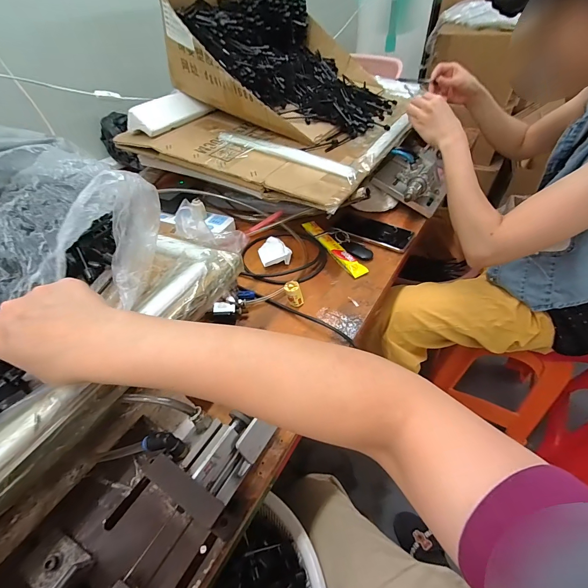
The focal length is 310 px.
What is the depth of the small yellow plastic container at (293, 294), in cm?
51.9
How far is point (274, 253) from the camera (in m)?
0.608
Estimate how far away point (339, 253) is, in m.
0.625
